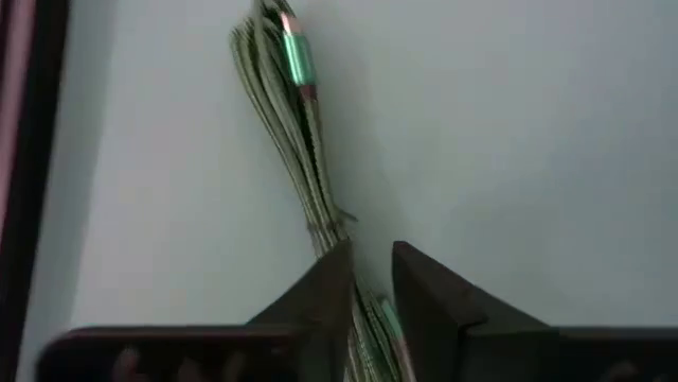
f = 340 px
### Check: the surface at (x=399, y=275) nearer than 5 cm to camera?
no

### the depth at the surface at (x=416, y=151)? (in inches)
roughly 5.3 in

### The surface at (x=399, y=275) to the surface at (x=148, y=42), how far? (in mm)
roughly 133 mm

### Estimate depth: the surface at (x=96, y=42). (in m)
roughly 0.138 m

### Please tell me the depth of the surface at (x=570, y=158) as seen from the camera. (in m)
roughly 0.132 m

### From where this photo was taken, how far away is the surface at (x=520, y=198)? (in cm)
roughly 13.5 cm

